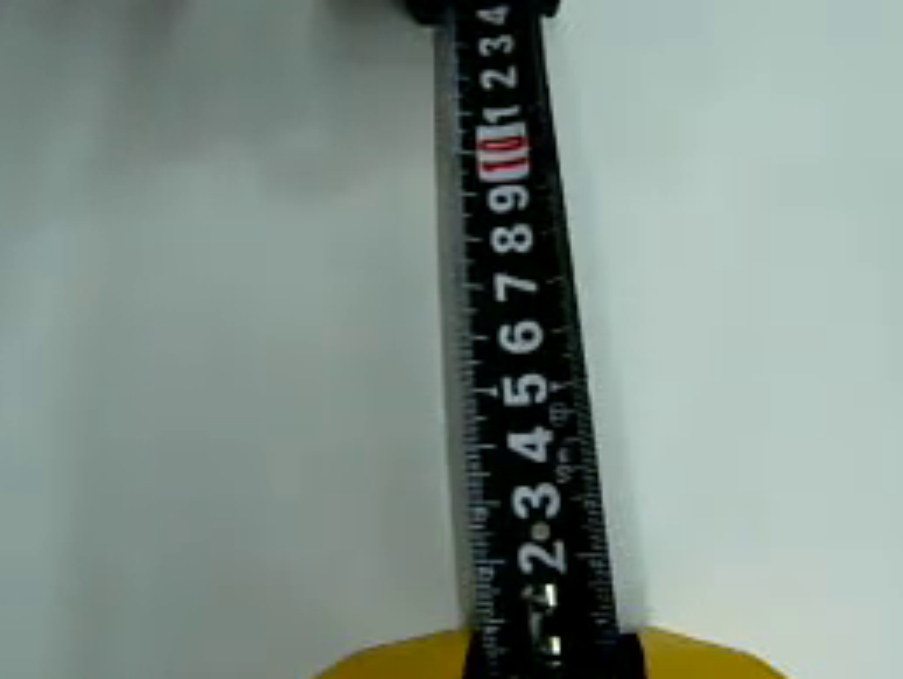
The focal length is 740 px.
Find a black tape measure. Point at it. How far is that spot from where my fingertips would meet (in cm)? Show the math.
Where the fingertips would meet: pixel (578, 601), depth ≈ 12.5 cm
Black tape measure: pixel (540, 589), depth ≈ 11.1 cm
Forward = object depth - fingertip depth = 11.1 - 12.5 = -1.4 cm
Right of the fingertips ≈ -0.6 cm
Down from the fingertips ≈ -1.0 cm
Distance = √(forward² + right² + down²) = √((-1.4)² + (-0.6)² + (-1.0)²) = 1.8 cm
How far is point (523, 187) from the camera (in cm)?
14.0
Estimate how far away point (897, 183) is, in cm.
16.2
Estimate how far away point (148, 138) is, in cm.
17.5
